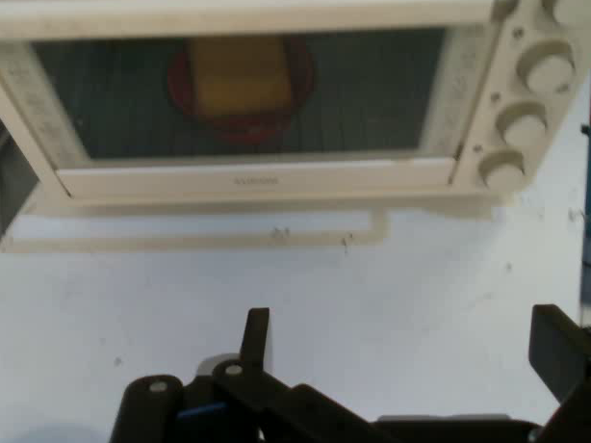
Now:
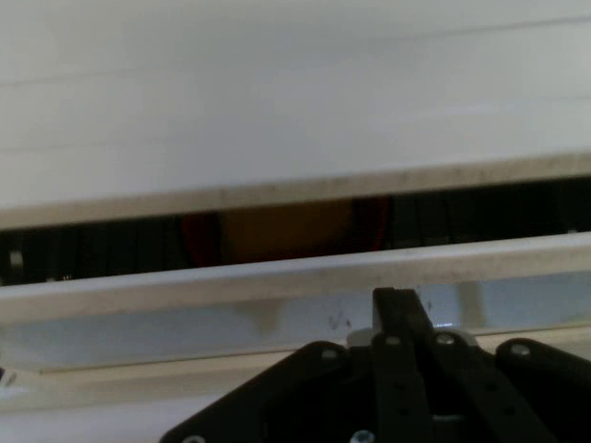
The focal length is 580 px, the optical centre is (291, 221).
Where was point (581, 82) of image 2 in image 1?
out of view
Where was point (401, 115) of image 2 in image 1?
out of view
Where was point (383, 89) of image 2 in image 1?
out of view
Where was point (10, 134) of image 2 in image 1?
out of view
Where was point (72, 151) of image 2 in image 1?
out of view
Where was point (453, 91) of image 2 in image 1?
out of view
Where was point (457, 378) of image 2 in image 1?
on the gripper
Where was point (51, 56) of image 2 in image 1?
out of view
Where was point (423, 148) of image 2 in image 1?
out of view
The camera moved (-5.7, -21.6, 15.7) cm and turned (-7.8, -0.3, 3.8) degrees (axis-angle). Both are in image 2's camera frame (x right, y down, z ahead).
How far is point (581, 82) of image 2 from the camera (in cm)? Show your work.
Match in image 1: out of view, so can't triangulate
Depth ≈ 19.5 cm
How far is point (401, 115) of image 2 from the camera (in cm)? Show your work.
Match in image 1: out of view, so can't triangulate
Depth ≈ 19.5 cm
